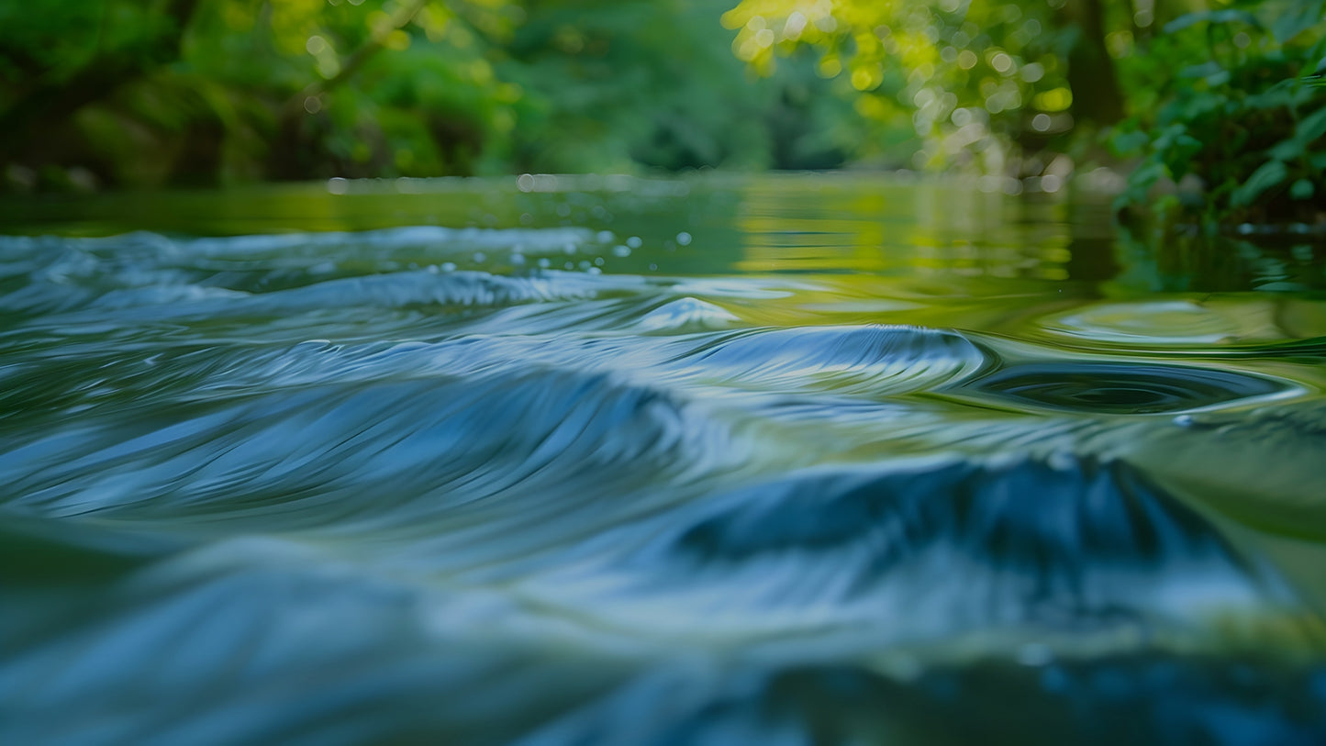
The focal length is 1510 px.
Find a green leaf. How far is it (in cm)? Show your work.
Position in the image: (1212, 18)
Edges: (1164, 26), (1256, 16)
Size in the image = √((1256 − 1164)² + (26 − 16)²) = 93 px
Physical size ≈ 9.0 cm
Depth = focal length × physical size ÷ size in the image = 1510 × 9.0 ÷ 93 = 146.1 cm
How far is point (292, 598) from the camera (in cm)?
54.6
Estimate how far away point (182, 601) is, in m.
0.54
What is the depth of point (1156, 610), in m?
0.54
